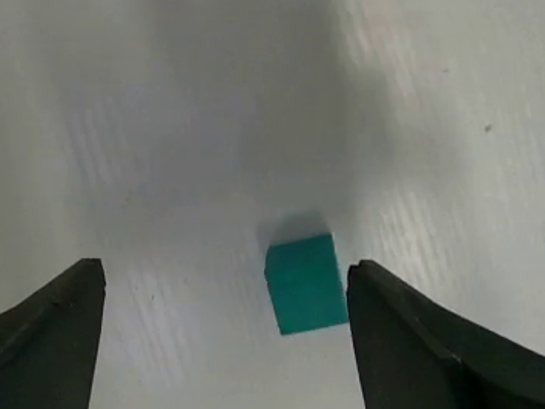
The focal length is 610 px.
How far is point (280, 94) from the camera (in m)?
0.215
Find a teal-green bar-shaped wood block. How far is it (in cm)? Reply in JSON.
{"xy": [304, 282], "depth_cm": 21.6}
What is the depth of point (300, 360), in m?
0.238
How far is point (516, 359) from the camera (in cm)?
8.8
